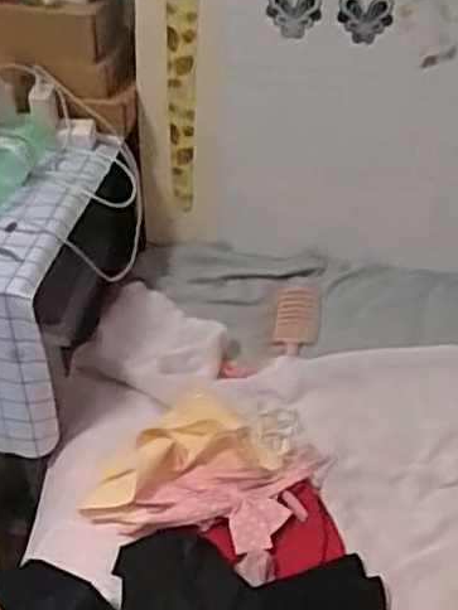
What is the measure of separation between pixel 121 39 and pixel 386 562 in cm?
89.3

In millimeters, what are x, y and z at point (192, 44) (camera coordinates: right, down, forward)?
(-53, -395, 1267)

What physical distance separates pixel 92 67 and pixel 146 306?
352mm

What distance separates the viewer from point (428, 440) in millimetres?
1063

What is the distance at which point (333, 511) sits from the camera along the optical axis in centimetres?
97.8

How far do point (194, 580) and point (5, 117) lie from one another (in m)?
0.734

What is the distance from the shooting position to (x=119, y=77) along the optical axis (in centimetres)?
120.5

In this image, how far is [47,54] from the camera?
1.194 metres

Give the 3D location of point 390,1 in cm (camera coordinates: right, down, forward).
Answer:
(23.0, -42.6, 115.2)

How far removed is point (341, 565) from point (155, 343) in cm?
47.2

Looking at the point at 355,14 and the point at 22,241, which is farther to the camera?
the point at 355,14

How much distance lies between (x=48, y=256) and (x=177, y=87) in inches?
16.59

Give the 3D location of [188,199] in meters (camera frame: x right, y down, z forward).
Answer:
(-0.065, -0.171, 1.336)

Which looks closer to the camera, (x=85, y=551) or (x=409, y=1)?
(x=85, y=551)

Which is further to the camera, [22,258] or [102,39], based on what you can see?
[102,39]

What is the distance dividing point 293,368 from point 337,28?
19.70 inches

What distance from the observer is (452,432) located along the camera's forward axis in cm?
107.8

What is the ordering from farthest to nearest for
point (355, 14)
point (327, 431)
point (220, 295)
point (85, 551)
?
point (220, 295), point (355, 14), point (327, 431), point (85, 551)

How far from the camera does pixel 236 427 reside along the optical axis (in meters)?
1.056

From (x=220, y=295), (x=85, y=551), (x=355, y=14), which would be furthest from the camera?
(x=220, y=295)

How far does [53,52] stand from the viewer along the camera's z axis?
3.918 feet

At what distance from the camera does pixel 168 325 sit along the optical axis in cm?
123.7

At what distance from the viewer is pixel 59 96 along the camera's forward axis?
1158 mm
